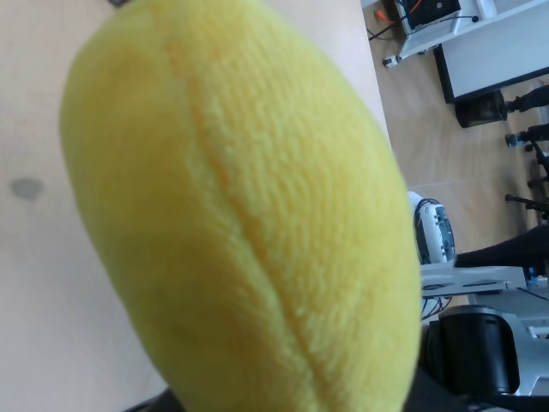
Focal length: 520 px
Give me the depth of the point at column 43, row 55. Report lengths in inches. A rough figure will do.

17 inches

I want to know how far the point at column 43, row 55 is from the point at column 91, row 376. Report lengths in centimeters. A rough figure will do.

26 centimeters

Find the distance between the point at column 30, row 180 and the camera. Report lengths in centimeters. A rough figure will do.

40 centimeters

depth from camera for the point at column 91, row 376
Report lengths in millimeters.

407 millimeters

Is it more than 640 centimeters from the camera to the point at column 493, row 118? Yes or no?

No

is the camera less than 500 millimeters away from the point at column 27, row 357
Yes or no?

Yes

